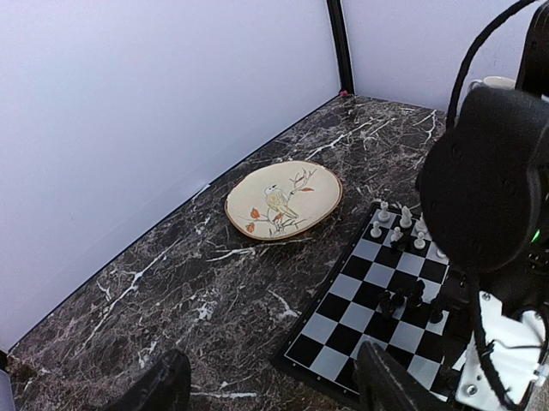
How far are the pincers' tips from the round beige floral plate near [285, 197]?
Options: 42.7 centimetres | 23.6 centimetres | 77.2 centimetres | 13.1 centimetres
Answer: 42.7 centimetres
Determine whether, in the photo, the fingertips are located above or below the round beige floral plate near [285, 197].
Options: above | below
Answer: below
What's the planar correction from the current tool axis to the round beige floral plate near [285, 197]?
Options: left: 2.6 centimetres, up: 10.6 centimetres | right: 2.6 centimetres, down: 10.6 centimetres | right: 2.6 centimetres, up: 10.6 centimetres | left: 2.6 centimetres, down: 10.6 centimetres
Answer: right: 2.6 centimetres, down: 10.6 centimetres
